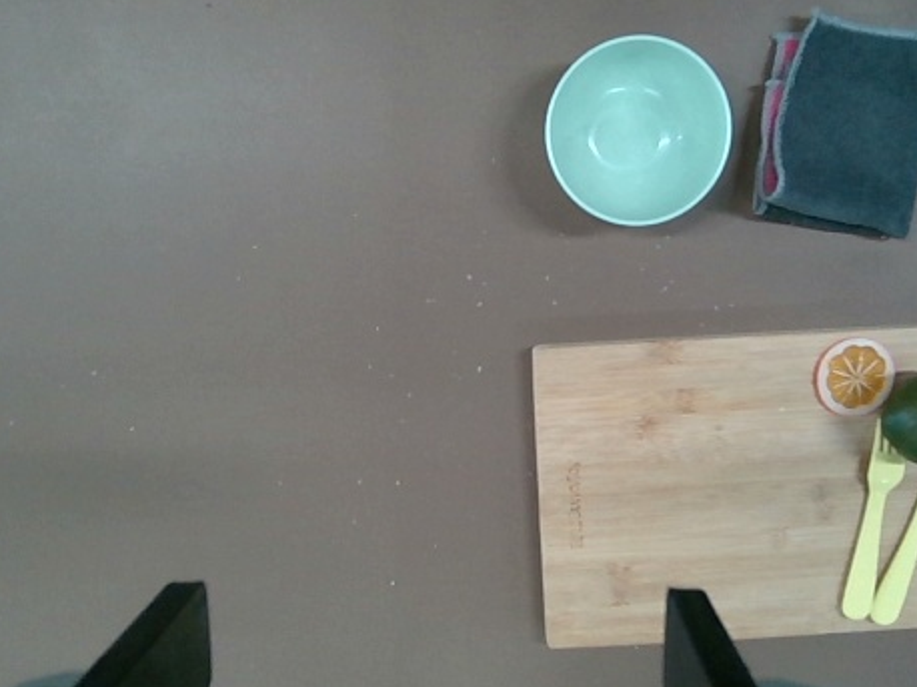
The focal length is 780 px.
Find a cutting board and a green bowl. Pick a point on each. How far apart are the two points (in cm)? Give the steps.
Cutting board: pixel (697, 469), depth ≈ 57.3 cm
Green bowl: pixel (639, 111), depth ≈ 53.3 cm
Gap across the image ≈ 25.9 cm
Depth gap = 57.3 − 53.3 = 4.0 cm
Total distance = √(gap across the image² + depth gap²) = √(25.9² + 4.0²) = 26.2 cm
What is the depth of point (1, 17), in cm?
53.9
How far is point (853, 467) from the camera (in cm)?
57.2
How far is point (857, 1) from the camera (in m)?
0.53
